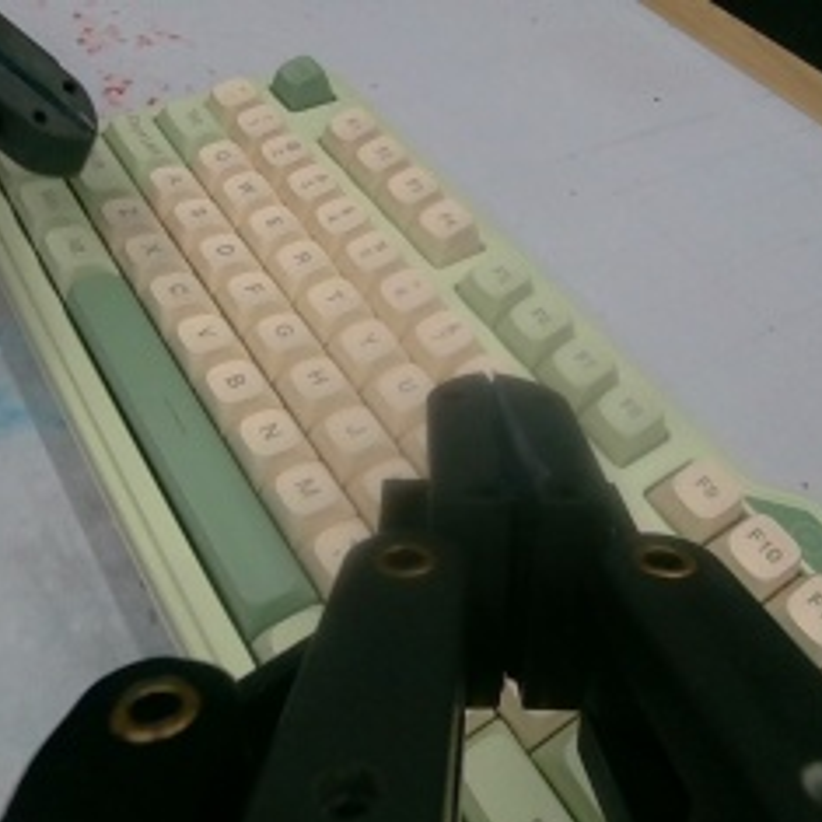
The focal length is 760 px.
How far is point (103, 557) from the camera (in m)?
0.195
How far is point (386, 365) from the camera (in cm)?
21.0
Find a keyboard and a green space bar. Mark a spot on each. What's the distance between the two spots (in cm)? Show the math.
Keyboard: at (257, 278), depth ≈ 22.2 cm
Green space bar: at (232, 533), depth ≈ 17.5 cm
Difference in the image plane ≈ 6.8 cm
Depth difference = 22.2 - 17.5 = 4.7 cm
Straight-line distance = √(difference in the image plane² + depth difference²) = √(6.8² + 4.7²) = 8.3 cm
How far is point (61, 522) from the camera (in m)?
0.199
